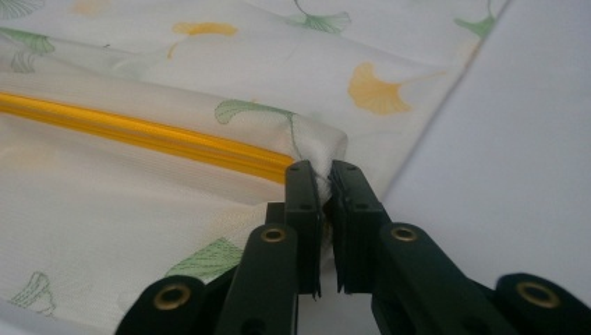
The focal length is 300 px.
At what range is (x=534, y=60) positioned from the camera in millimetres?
212

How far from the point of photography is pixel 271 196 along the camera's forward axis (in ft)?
0.477

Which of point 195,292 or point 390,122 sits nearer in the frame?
point 195,292

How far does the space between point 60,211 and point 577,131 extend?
281mm

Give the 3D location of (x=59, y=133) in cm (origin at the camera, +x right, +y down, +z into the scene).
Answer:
(-13.6, -2.0, 17.3)

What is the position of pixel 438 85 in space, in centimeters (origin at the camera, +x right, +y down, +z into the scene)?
(9.4, -5.4, 19.7)

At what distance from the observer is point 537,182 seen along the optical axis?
0.507 feet

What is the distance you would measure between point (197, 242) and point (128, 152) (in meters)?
0.073

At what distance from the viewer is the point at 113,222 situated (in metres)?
0.138

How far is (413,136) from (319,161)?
0.263 ft

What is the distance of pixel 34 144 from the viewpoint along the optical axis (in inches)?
6.76

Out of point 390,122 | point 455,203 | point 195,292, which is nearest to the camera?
point 195,292

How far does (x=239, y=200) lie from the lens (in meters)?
0.146

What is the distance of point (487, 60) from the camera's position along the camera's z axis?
0.212m

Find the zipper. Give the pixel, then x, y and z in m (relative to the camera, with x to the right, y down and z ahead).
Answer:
(140, 131), at (-0.084, -0.020, 0.165)

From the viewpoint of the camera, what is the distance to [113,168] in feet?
0.532

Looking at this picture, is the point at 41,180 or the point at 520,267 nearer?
the point at 520,267

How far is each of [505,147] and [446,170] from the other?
4.1 cm
